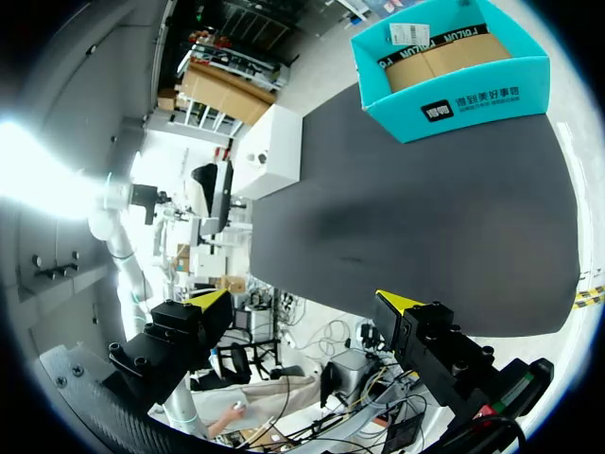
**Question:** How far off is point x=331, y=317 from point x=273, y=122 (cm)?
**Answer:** Close to 144.3 cm.

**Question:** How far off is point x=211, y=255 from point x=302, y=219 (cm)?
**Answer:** Close to 360.2 cm.

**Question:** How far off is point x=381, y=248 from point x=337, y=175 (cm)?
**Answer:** Close to 25.6 cm.

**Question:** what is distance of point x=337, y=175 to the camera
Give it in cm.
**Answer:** Roughly 57.3 cm from the viewpoint.

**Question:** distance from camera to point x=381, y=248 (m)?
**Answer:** Somewhere near 0.430 m.

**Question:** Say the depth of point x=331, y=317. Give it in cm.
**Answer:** About 149.3 cm from the camera.

